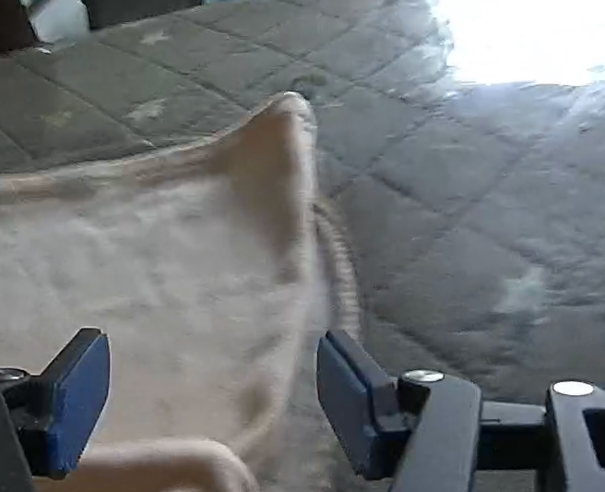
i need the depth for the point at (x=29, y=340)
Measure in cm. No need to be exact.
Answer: Its depth is about 27 centimeters.
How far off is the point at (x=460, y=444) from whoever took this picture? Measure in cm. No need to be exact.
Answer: About 8 centimeters.
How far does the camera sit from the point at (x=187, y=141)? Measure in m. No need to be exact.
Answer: 0.36 meters.
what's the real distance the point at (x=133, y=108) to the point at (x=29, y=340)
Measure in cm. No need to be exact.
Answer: Looks like 18 centimeters.
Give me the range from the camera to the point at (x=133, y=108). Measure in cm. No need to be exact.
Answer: Roughly 41 centimeters.
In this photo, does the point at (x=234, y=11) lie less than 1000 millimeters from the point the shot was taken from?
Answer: Yes
